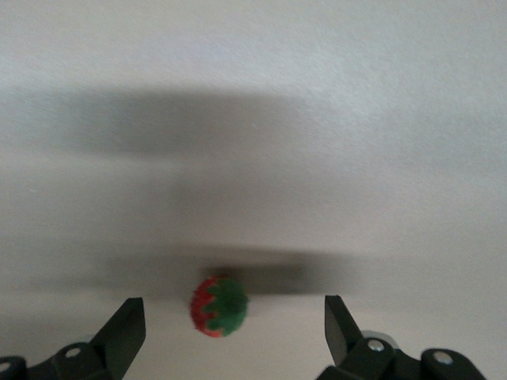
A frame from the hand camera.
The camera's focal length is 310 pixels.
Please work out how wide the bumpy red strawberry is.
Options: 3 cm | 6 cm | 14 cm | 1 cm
3 cm
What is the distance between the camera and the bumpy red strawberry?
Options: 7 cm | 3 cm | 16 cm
16 cm
